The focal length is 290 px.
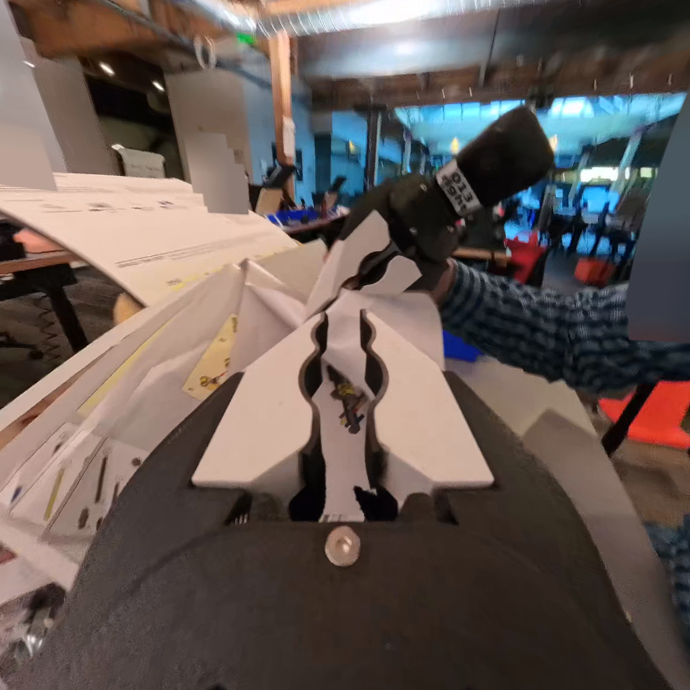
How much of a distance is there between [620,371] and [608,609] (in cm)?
40.9

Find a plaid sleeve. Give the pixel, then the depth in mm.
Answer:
(552, 336), 359 mm

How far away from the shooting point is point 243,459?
0.221 feet

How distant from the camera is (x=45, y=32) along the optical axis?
4235 mm

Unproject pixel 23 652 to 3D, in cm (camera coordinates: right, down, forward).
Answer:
(-19.9, 19.0, 17.9)

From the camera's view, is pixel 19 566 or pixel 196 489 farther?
pixel 19 566

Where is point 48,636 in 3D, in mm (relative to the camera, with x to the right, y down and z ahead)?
(-44, 43, 43)

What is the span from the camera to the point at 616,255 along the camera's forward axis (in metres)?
4.24

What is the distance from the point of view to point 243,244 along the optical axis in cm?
36.6

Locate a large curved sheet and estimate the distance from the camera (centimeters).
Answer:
[123,228], 27.5 centimeters

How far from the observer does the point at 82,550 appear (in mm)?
178

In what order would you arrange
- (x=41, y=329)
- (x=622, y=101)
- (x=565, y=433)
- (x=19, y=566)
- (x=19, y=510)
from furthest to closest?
(x=622, y=101) > (x=41, y=329) > (x=565, y=433) > (x=19, y=566) > (x=19, y=510)

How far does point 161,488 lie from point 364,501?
0.22 meters

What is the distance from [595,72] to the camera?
13.056ft

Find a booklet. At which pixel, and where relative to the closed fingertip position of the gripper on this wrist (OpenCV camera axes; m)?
(209, 336), offset (-0.113, 0.008, 0.088)

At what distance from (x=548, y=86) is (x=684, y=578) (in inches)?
248.67

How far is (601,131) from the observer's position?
451.2cm

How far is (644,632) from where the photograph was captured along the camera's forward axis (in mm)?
300

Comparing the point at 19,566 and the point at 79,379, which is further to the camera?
the point at 19,566

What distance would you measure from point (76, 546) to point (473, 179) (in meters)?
0.35
